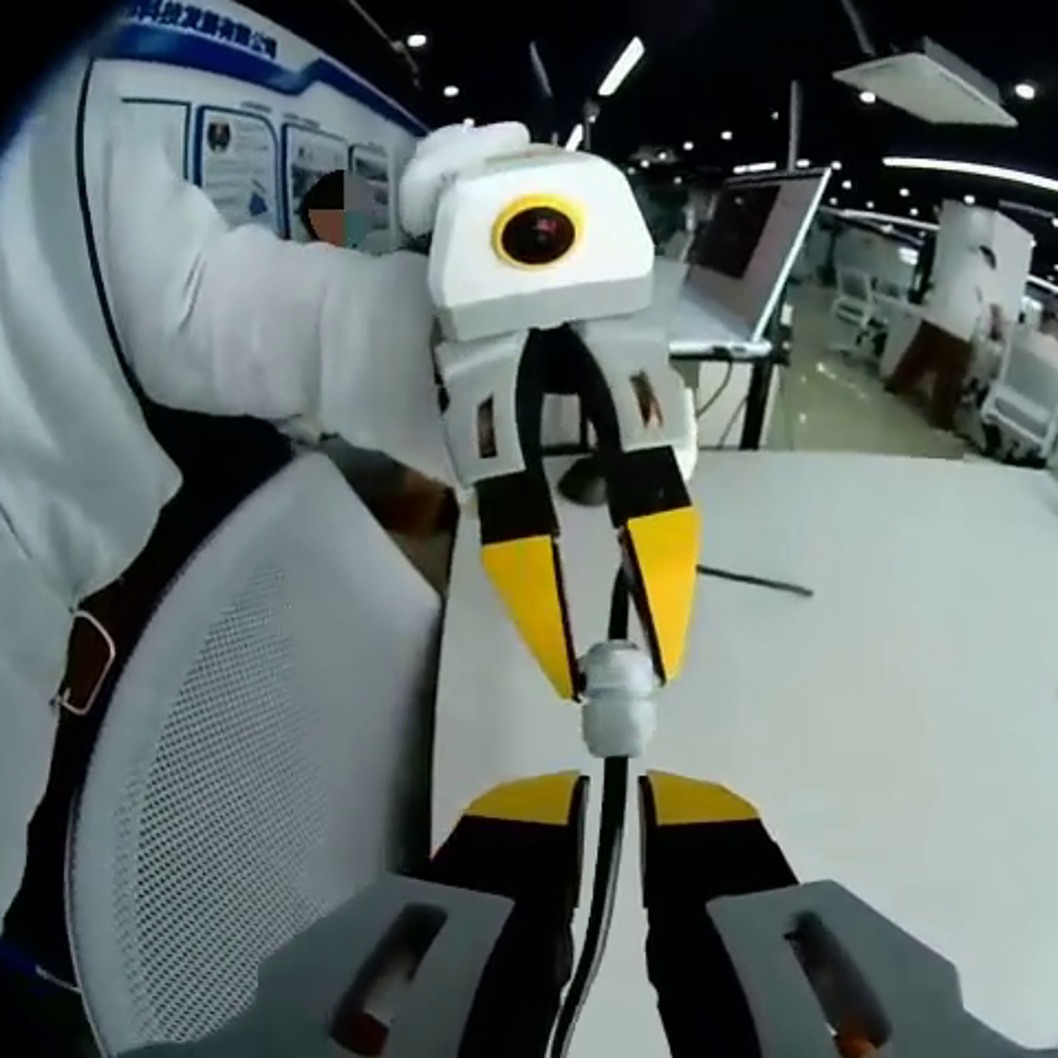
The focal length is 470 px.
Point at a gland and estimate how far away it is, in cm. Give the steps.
Location: (618, 668)
Opposite edges: (580, 699), (655, 699)
Size in the image = 655 − 580 = 75 px
True size ≈ 2.0 cm
Distance from the camera = focal length × true size / size in the image = 470 × 2.0 / 75 = 12.5 cm
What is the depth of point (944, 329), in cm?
231.2
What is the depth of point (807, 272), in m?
4.096
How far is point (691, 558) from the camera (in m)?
0.137
